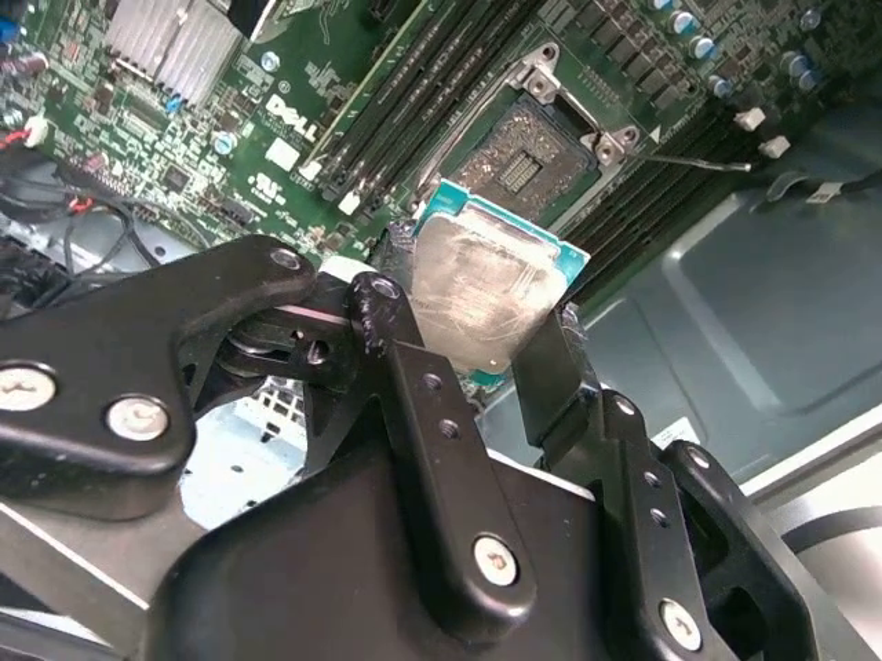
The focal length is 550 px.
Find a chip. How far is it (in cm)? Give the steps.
Pixel: (483, 296)
Opposite edges: (412, 251), (541, 322)
Apparent size = √((541 - 412)² + (322 - 251)²) = 147 px
Actual size ≈ 4.1 cm
Depth = focal length × actual size / apparent size = 550 × 4.1 / 147 = 15.3 cm
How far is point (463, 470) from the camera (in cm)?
7.3
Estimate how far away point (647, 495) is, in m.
0.089
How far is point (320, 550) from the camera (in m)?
0.061
